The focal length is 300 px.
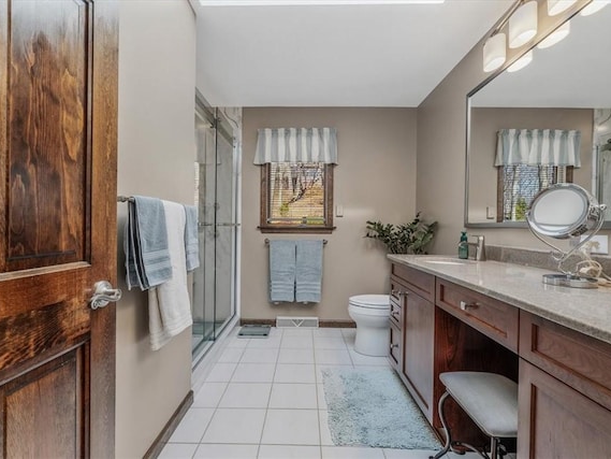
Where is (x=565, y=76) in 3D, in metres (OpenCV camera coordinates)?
(1.23, -0.72, 1.47)

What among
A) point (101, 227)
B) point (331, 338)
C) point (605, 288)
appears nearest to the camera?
point (101, 227)

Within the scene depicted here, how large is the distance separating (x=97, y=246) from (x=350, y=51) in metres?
2.05

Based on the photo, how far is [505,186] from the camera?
1843mm

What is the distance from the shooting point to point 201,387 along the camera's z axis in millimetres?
1991

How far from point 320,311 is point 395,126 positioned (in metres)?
2.09

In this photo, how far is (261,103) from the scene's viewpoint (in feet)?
10.0

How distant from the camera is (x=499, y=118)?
1.86 meters

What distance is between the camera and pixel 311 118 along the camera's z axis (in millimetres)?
3162

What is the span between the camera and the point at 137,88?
118 centimetres

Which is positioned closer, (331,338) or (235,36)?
(235,36)

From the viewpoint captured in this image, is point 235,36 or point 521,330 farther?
point 235,36

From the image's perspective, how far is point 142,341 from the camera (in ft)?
4.10

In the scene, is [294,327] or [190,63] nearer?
[190,63]

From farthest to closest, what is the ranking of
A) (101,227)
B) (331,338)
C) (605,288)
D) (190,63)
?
1. (331,338)
2. (190,63)
3. (605,288)
4. (101,227)

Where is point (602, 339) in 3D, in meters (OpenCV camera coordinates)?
(0.61, 0.23, 0.64)

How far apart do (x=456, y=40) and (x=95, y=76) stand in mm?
2179

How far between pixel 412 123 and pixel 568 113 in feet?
6.06

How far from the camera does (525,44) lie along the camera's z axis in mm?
1676

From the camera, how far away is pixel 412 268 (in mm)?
1871

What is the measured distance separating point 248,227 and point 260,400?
1744 millimetres

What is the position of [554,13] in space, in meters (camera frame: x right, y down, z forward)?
(1.19, -1.04, 1.49)

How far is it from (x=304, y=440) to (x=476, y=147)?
2.05 meters
